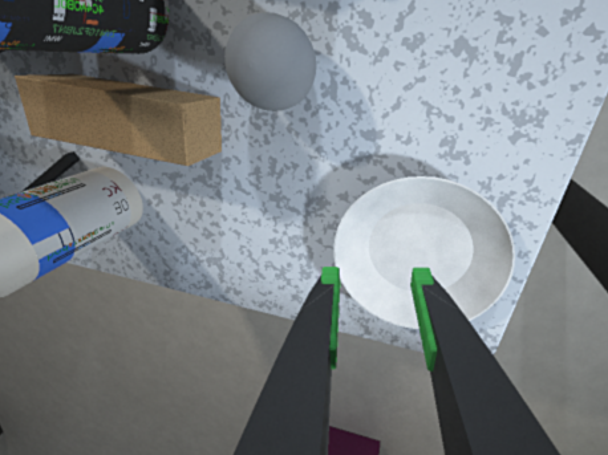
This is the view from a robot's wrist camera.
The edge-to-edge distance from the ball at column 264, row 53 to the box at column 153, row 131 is 3.3 cm.
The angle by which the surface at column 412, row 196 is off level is 29 deg.
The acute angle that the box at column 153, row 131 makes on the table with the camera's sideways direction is 4 deg.
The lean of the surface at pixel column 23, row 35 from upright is 0 deg.
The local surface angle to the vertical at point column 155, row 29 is 0 deg.
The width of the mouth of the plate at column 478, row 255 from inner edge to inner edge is 13.2 cm.
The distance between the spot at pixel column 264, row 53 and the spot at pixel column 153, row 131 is 10.3 cm.
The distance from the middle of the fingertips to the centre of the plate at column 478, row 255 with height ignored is 5.7 cm.
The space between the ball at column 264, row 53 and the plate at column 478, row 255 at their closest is 7.7 cm.
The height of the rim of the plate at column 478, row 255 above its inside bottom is 1.6 cm.
